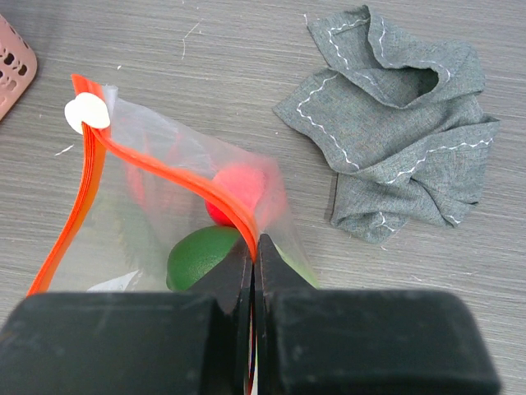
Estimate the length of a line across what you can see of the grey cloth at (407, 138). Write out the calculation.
Actual size ≈ 23.3 cm
Edge pixels: (291, 95), (484, 167)
Size in the image = √((484 - 291)² + (167 - 95)²) = 206 px
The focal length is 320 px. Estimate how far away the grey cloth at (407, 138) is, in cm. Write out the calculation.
Depth = focal length · actual size / size in the image = 320 · 23.3 / 206 = 36.2 cm
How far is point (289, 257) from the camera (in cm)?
36.3
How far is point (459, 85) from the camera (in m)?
0.351
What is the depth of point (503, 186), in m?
0.380
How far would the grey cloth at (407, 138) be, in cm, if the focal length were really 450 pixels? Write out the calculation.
Depth = focal length · actual size / size in the image = 450 · 23.3 / 206 = 50.9 cm
